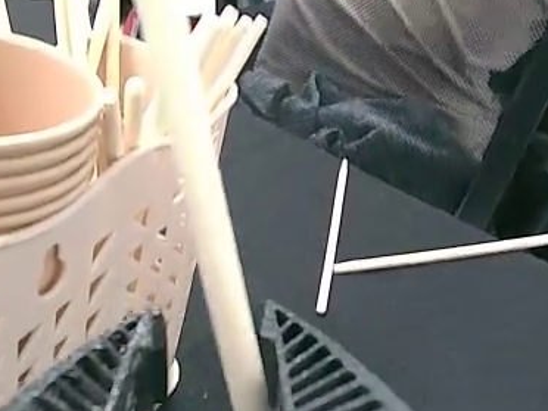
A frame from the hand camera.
Question: Camera distance of the surface at (363, 292)? Answer in millimeters.
Answer: About 423 millimetres

Question: Camera-to-surface at (355, 374) range? Answer in millimeters.
Answer: About 111 millimetres

Question: Is the distance from the camera to the surface at (525, 215) smaller than the distance from the camera to the surface at (352, 184)?
Answer: No

Question: Which is nearer to us in this shot, the surface at (497, 335) or the surface at (184, 230)?
Answer: The surface at (184, 230)

Question: Estimate how far the surface at (363, 292) lies from the surface at (498, 338) in the physical scene. Answer in millimeters.
Answer: About 82 millimetres

Question: More than 900 millimetres between the camera and the surface at (498, 338)?
Answer: No

